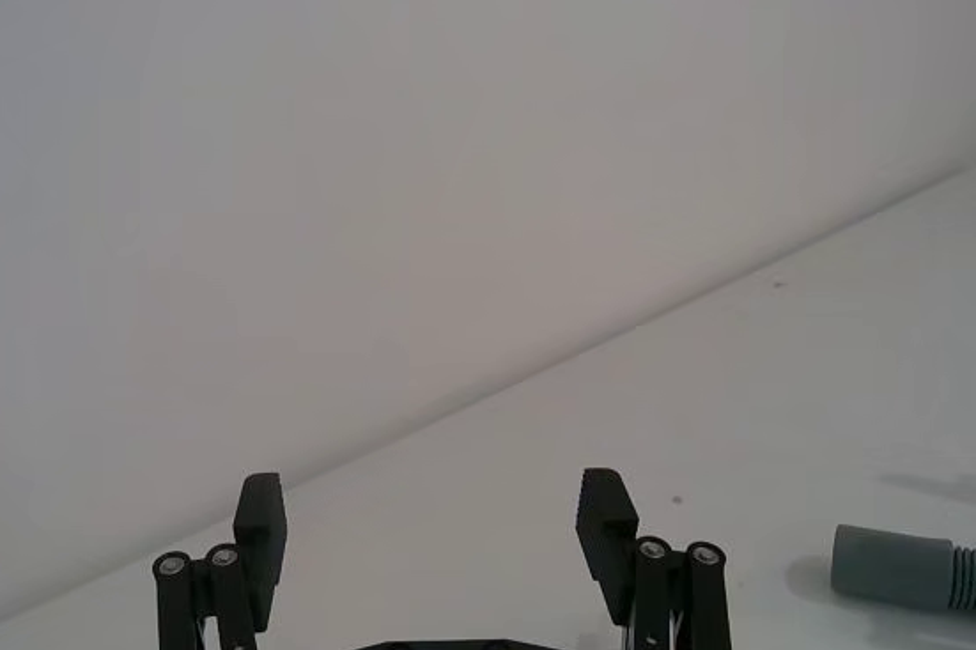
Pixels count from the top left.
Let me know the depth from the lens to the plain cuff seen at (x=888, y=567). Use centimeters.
27.5 centimeters, roughly.
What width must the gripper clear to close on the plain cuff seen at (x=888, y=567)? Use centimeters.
Looks like 2.7 centimeters.
